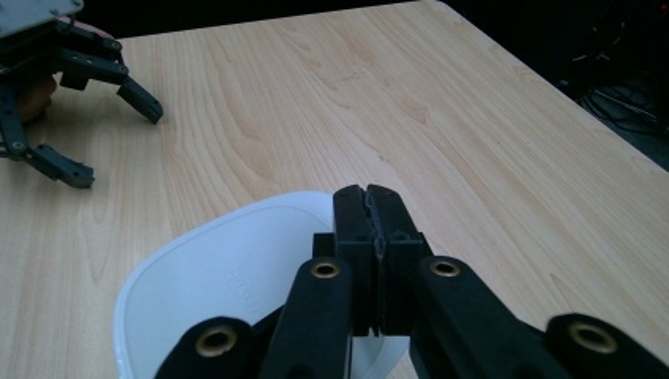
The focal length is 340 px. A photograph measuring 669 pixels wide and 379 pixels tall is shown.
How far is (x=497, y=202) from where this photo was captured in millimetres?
284

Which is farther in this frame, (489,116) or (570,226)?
(489,116)

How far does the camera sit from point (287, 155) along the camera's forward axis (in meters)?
0.302

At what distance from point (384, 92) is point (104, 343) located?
0.320 meters

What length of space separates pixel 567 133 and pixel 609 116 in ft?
5.042

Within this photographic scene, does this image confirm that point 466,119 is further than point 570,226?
Yes

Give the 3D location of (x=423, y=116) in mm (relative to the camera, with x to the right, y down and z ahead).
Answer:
(91, -74, 348)

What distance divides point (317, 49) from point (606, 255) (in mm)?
352

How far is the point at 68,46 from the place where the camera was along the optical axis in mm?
267

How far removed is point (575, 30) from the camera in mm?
1277

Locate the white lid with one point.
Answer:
[213, 267]

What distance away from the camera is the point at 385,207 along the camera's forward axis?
0.307 ft

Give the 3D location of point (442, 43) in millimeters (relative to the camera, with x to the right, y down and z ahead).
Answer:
(141, -189, 444)

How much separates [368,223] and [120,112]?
1.074 feet

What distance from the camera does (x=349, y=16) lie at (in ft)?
1.560

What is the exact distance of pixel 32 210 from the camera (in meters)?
0.253

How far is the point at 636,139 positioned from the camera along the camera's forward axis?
1408 millimetres

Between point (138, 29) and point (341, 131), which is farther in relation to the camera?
point (138, 29)
